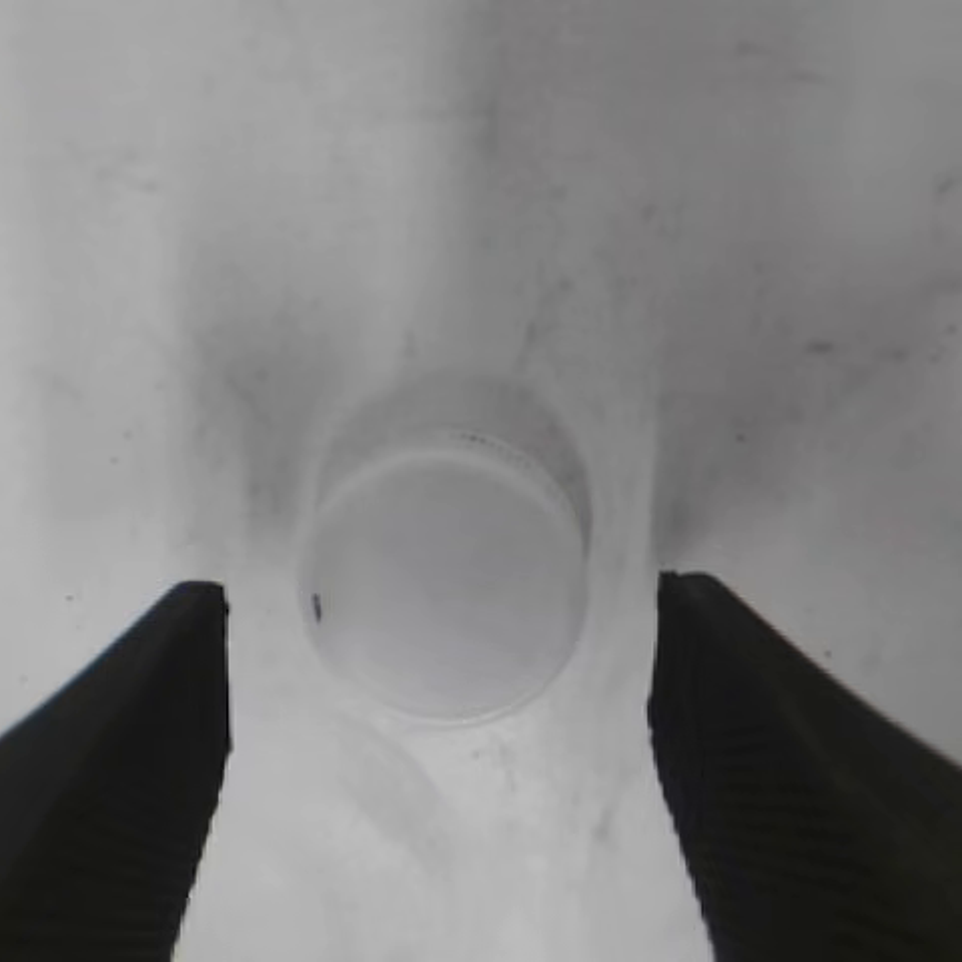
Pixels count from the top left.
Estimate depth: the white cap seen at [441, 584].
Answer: roughly 5.5 inches
